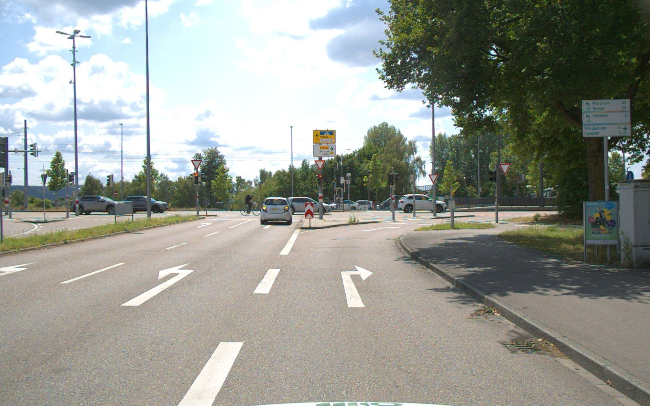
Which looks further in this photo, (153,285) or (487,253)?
(487,253)

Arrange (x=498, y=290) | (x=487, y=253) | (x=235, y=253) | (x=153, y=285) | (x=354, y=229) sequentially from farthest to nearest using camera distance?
(x=354, y=229) > (x=235, y=253) > (x=487, y=253) > (x=153, y=285) > (x=498, y=290)

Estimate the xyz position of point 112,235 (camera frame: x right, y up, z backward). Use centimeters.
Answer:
(-830, -131, -2085)

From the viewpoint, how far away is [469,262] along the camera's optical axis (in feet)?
39.1

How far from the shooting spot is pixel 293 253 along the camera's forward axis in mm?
14810

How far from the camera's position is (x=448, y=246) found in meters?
15.6

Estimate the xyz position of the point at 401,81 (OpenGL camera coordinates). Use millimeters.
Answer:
(2205, 3515, -16968)

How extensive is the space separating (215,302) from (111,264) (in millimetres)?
5132

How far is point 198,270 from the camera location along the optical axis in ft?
36.8

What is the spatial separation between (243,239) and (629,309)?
1478 cm

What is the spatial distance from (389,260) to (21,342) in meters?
9.18

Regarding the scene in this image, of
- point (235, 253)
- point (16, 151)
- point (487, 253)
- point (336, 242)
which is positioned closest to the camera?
point (487, 253)

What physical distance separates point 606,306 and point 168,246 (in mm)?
12774

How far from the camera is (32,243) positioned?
15393 mm

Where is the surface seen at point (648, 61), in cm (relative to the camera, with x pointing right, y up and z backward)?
(779, 323, -1338)

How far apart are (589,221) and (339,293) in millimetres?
6190

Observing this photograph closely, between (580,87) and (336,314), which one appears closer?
(336,314)

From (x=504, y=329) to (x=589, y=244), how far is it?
6210 millimetres

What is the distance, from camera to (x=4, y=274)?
10.4m

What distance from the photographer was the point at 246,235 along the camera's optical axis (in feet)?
71.7

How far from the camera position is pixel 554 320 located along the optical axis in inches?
252

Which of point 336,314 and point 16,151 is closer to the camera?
point 336,314

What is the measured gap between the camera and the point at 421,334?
20.5ft
